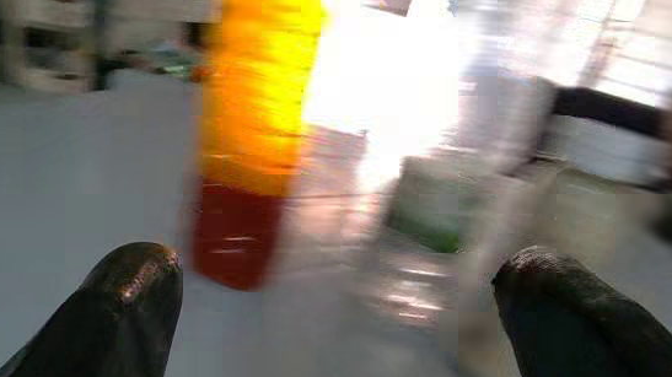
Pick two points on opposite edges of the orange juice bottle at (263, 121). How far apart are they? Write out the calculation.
Real size ≈ 4.6 cm
Endpoints: (203, 111), (302, 128)
Size in the image = sqrt((302 - 203)^2 + (128 - 111)^2) = 100 px
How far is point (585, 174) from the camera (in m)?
0.192
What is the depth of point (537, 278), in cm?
8.8
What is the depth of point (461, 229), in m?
0.240
